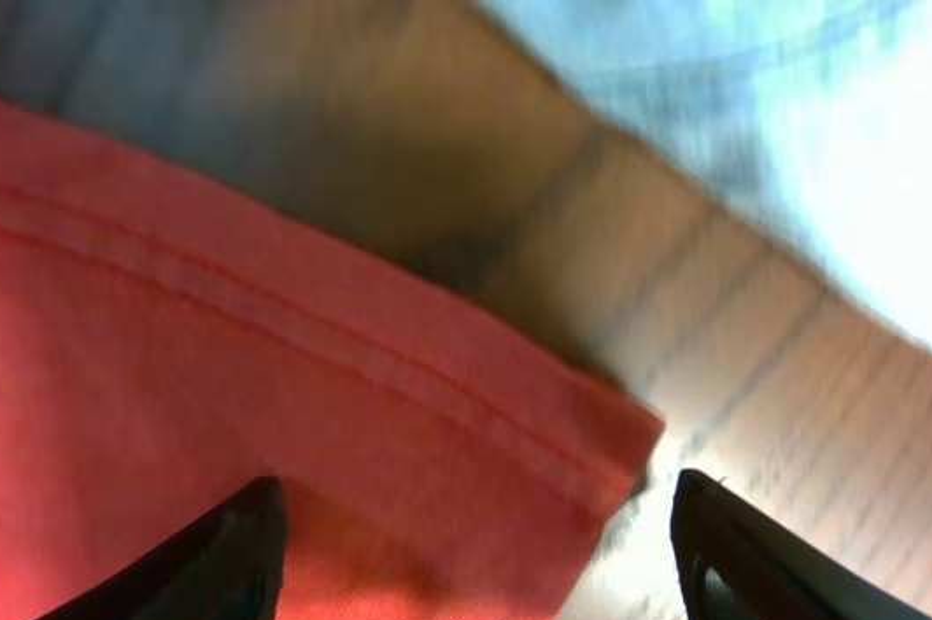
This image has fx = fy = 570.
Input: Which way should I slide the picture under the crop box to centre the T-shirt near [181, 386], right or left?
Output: Right
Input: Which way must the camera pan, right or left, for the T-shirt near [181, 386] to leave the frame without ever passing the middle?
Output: Right
